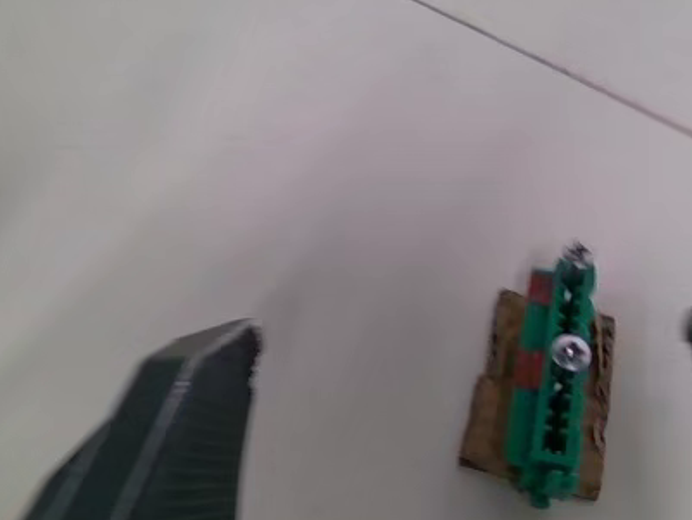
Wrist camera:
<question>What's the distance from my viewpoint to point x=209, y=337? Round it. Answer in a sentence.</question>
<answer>Measured from the camera, point x=209, y=337 is 9 centimetres away.</answer>
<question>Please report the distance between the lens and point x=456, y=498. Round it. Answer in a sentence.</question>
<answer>Along the camera's viewing axis, point x=456, y=498 is 12 centimetres out.</answer>
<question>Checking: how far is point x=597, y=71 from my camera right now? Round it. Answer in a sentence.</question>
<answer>The camera is separated from point x=597, y=71 by 19 centimetres.</answer>
